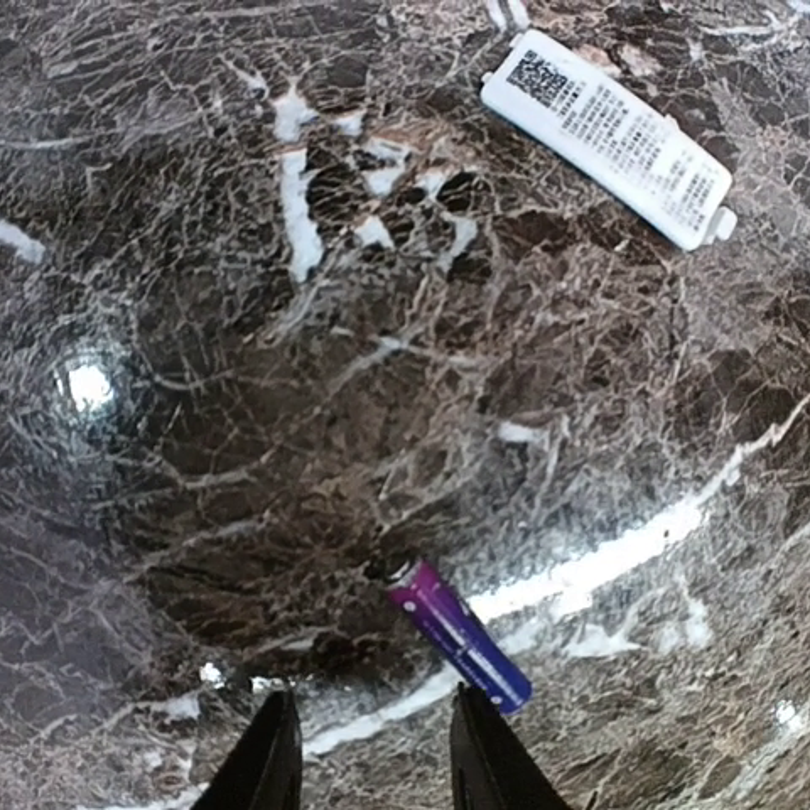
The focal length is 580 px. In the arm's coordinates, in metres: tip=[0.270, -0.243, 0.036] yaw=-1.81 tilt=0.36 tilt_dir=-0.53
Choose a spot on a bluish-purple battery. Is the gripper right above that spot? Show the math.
Bluish-purple battery: at (459, 637)
Going straight down, the gripper lands at: (364, 653)
Error right in the image ≈ 0.018 m
Error up in the image ≈ 0.007 m
Image right, in the arm's axes = (cos(yaw), sin(yaw)) = (cos(-1.81), sin(-1.81)) = (-0.237, -0.972)
Image up, in the arm's axes = (-sin(yaw), cos(yaw)) = (0.972, -0.237)
Move = error right × image right + error up × image up = 0.018 × (-0.237, -0.972) + 0.007 × (0.972, -0.237) = (0.003, -0.019) m
New position = tip + move = (0.270, -0.243) + (0.003, -0.019) = (0.273, -0.262) m
Length of the move = √(0.003² + (-0.019)²) = 0.019 m
Lined up (within 0.02 m)? 0.019 < 0.02, so yes
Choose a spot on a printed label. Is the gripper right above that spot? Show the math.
Printed label: at (606, 135)
Going straight down, the gripper lands at: (364, 653)
Error right in the image ≈ 0.052 m
Error up in the image ≈ 0.108 m
Image right, in the arm's axes = (cos(yaw), sin(yaw)) = (cos(-1.81), sin(-1.81)) = (-0.237, -0.972)
Image up, in the arm's axes = (-sin(yaw), cos(yaw)) = (0.972, -0.237)
Move = error right × image right + error up × image up = 0.052 × (-0.237, -0.972) + 0.108 × (0.972, -0.237) = (0.093, -0.076) m
New position = tip + move = (0.270, -0.243) + (0.093, -0.076) = (0.363, -0.319) m
Length of the move = √(0.093² + (-0.076)²) = 0.120 m
Lined up (within 0.02 m)? 0.120 ≥ 0.02, so no
